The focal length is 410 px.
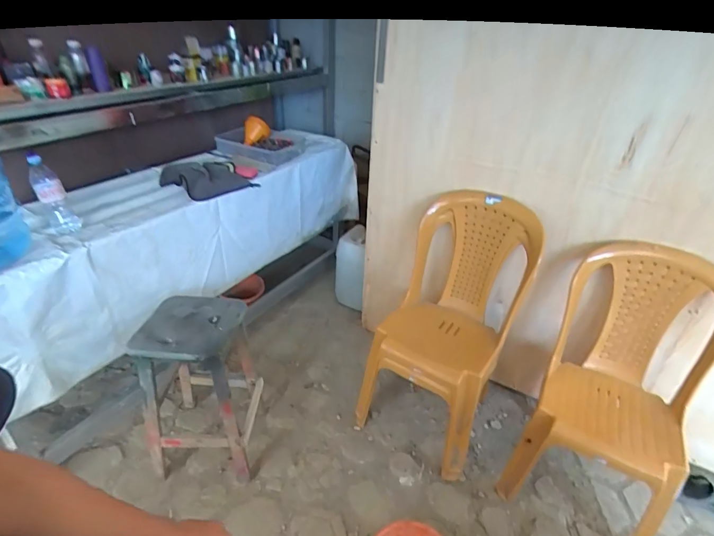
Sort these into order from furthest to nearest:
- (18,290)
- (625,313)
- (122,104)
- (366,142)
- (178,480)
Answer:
1. (366,142)
2. (122,104)
3. (178,480)
4. (625,313)
5. (18,290)

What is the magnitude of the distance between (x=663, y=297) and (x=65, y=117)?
6.659ft

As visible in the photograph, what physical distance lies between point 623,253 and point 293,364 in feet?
4.844

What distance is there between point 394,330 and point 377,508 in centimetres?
58.8

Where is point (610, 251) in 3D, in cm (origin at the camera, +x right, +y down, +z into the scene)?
(77.4, -5.1, 125.5)

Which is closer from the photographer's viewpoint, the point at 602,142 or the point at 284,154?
the point at 602,142

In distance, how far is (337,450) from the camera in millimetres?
1568

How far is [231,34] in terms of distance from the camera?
241.0cm

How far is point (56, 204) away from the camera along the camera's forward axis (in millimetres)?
1195

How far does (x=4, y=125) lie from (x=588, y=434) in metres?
2.075

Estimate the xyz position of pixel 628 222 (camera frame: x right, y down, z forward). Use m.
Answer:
(0.837, -0.141, 1.264)

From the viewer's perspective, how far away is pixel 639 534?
1.213m

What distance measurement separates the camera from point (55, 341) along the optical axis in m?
1.270

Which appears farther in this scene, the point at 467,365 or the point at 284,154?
the point at 284,154

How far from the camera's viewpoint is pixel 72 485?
0.396m

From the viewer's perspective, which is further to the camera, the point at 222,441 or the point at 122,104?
the point at 122,104

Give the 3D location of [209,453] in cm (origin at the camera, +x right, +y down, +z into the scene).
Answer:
(-52.3, 65.9, 145.8)

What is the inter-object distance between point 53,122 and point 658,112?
1856 millimetres

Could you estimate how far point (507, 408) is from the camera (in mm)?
1700

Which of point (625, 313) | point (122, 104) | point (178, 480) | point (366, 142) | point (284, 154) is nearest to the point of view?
point (625, 313)

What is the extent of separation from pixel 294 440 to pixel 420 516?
53.9 centimetres

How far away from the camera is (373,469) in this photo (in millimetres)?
1506

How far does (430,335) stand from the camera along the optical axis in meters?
1.469
